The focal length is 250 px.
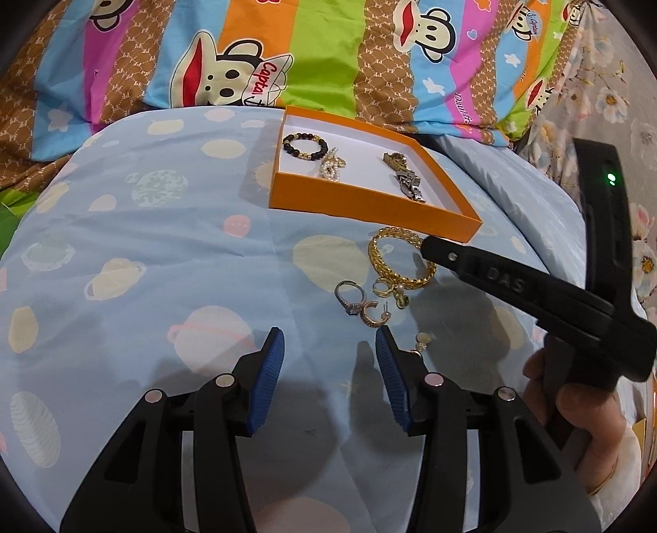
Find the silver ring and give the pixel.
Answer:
(349, 295)

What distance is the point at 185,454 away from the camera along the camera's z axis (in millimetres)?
76

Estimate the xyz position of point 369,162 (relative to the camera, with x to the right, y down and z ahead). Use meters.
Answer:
(0.053, -0.132, 0.302)

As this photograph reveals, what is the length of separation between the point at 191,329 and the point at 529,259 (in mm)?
406

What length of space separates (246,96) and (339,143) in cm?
21.0

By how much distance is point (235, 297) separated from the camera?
136mm

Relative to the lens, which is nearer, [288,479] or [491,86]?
[288,479]

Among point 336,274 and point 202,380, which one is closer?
point 202,380

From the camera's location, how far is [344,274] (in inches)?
6.68

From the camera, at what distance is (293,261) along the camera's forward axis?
0.165m

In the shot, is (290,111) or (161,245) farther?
(290,111)

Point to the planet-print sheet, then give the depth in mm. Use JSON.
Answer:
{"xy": [143, 263], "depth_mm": 129}

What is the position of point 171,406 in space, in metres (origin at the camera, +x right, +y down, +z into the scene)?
(-0.053, 0.047, 0.064)

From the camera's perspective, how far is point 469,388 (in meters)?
0.136

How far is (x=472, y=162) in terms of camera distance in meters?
0.418

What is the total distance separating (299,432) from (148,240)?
0.150 metres

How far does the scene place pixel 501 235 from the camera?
299 millimetres

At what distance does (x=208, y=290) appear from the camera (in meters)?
0.133

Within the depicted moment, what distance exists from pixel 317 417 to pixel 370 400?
0.030 meters
